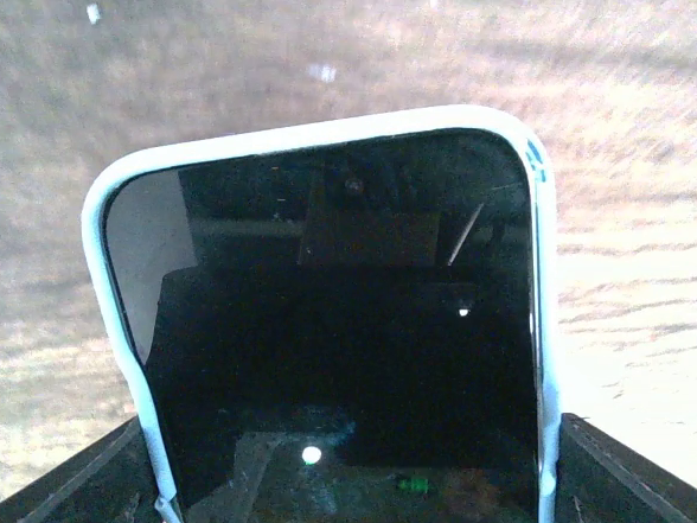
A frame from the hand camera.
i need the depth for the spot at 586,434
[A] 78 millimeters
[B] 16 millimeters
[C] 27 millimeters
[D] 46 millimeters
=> A
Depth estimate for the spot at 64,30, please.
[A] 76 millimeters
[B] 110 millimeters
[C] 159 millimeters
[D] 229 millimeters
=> C
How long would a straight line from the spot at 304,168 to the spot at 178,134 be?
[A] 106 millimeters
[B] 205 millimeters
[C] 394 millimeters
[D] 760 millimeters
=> A
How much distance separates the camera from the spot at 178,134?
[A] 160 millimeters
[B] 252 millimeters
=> A
